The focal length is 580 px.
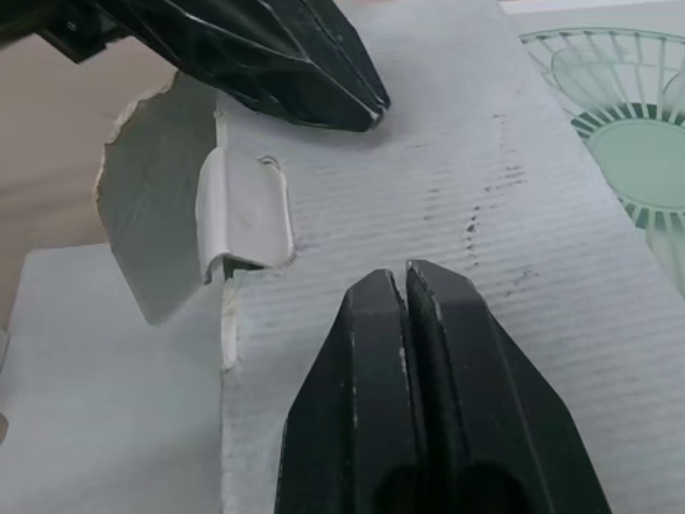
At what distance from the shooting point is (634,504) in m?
0.081

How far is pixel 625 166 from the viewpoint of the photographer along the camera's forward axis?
0.125 metres

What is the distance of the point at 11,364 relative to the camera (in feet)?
0.608

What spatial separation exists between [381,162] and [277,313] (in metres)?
0.043

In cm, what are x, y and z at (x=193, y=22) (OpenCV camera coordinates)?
(-2.9, -4.6, 11.1)

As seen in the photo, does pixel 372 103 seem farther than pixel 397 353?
Yes

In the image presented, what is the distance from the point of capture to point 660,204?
0.387ft

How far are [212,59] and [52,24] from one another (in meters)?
0.044

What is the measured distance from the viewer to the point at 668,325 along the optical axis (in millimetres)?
98

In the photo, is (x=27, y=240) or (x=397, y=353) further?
(x=27, y=240)

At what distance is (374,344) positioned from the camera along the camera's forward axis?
73 mm

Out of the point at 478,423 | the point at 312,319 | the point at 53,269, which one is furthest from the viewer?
the point at 53,269

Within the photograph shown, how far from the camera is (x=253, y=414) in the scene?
0.302 ft

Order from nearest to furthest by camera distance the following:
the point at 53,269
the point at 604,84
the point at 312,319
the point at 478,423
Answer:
1. the point at 478,423
2. the point at 312,319
3. the point at 604,84
4. the point at 53,269

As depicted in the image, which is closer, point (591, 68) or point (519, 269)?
point (519, 269)

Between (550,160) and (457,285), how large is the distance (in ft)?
0.168

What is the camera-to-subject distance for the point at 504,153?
12.5 centimetres

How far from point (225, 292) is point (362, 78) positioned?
52 millimetres

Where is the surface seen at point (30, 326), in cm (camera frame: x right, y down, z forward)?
(-10.5, 2.3, 19.4)

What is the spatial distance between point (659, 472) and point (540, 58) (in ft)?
0.353

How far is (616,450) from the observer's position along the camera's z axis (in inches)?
3.36

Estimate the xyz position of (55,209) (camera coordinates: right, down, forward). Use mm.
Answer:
(-114, -19, 228)
